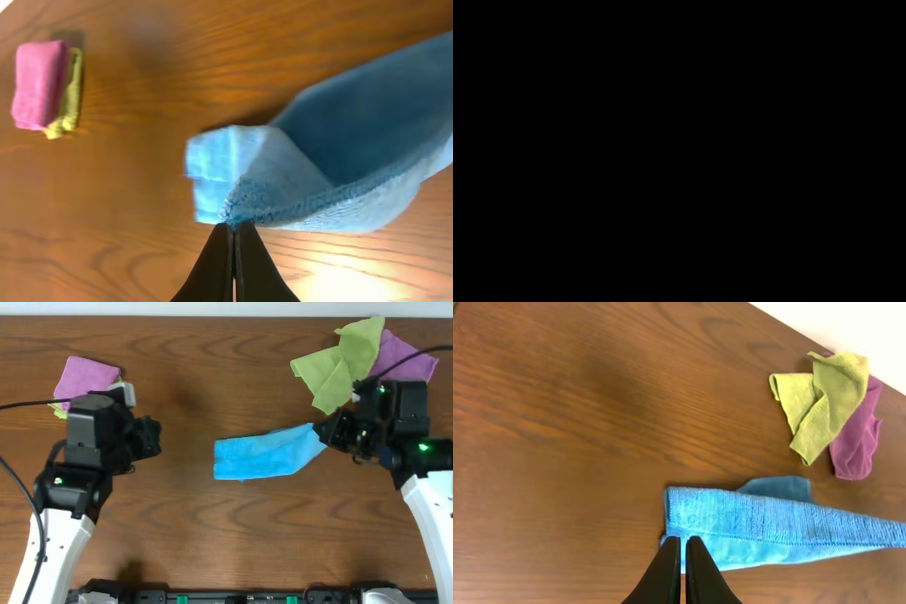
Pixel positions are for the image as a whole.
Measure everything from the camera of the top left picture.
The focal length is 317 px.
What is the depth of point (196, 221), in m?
0.387
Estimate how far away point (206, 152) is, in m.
0.346
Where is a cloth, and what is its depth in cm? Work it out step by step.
Location: (360, 160)
Edges: (335, 77), (393, 219)
Size in the image = √((393 − 335)² + (219 − 77)²) = 153 px
Physical size ≈ 12.8 cm
Distance = focal length × physical size ÷ size in the image = 317 × 12.8 ÷ 153 = 26.5 cm
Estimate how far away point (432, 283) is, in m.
0.242
